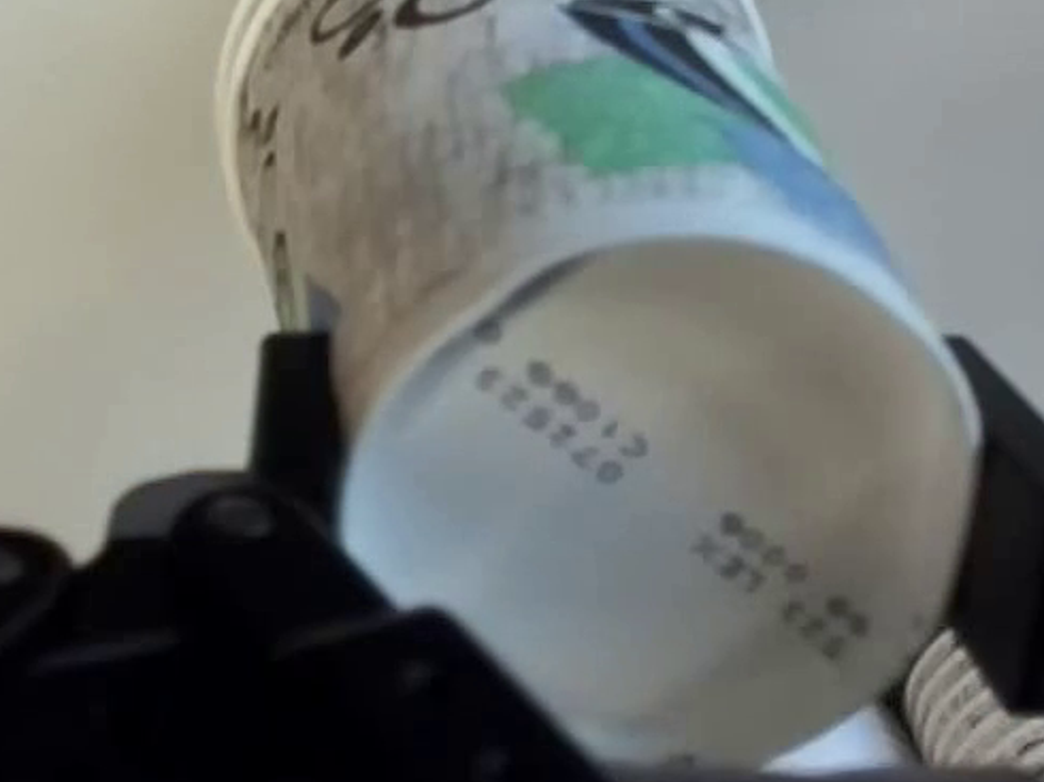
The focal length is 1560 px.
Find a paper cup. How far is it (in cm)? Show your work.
Position in the image: (657, 403)
Edge pixels: (353, 450), (832, 180)
Span in pixels = √((832 − 353)² + (450 − 180)²) = 550 px
True span ≈ 5.3 cm
Depth = focal length × true span ÷ span in pixels = 1560 × 5.3 ÷ 550 = 15.0 cm
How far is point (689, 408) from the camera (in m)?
0.147
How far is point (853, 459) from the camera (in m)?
0.148
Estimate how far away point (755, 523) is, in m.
0.151
